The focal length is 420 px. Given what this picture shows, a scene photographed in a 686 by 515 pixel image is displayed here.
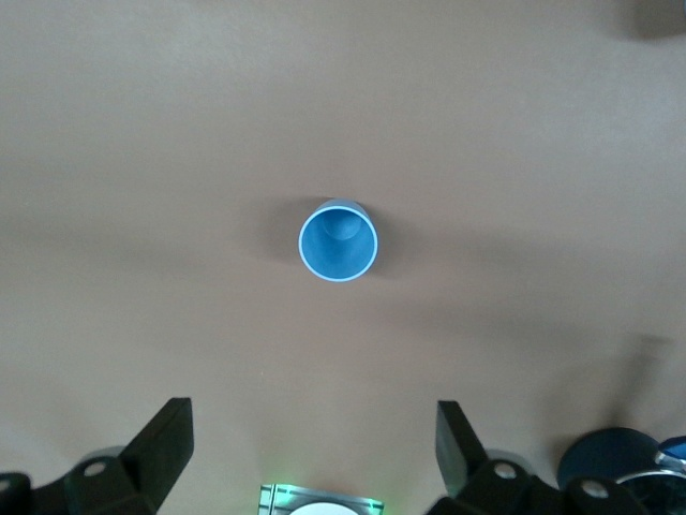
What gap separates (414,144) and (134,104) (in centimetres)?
32.7

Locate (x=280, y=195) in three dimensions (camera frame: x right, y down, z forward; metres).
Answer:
(-0.080, -0.077, 0.505)

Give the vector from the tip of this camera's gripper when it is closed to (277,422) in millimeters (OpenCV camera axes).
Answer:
(-91, 182, 451)

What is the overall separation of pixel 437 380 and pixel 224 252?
0.34 m

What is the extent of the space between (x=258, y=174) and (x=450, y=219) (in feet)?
0.78

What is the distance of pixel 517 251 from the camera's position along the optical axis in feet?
1.69

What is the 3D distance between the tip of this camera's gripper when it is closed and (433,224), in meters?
0.38

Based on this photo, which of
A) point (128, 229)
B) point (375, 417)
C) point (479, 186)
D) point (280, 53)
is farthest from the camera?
point (375, 417)

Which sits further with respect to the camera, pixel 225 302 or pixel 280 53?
pixel 225 302

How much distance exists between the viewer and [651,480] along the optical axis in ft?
1.71

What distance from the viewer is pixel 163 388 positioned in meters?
0.60

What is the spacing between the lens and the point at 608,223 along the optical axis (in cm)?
50.0

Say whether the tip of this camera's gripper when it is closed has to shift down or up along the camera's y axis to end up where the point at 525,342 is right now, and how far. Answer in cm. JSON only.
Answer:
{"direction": "down", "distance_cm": 5.3}

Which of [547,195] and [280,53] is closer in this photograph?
[280,53]

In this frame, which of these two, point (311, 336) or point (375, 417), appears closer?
point (311, 336)

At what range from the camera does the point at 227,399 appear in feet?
1.98

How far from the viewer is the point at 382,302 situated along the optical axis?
545 millimetres

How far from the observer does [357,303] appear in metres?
0.55

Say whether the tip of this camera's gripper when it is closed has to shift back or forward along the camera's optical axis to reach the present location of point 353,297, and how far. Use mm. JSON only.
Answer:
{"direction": "forward", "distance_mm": 381}

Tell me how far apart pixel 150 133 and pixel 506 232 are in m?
0.44

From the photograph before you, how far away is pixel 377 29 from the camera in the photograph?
44.3cm

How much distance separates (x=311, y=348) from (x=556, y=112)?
0.42m

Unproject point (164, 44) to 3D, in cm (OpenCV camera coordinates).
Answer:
(-20.1, -23.8, 45.5)

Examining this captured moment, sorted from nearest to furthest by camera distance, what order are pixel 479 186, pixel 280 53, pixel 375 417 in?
pixel 280 53 → pixel 479 186 → pixel 375 417

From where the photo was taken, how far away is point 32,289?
1.832ft

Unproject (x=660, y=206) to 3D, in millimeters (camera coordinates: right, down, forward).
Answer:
(377, -63, 491)

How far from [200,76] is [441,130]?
0.28 m
